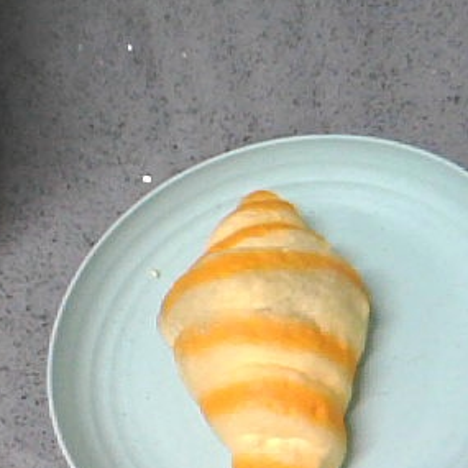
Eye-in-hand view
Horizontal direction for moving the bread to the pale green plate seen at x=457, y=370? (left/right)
right
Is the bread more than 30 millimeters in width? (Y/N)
Y
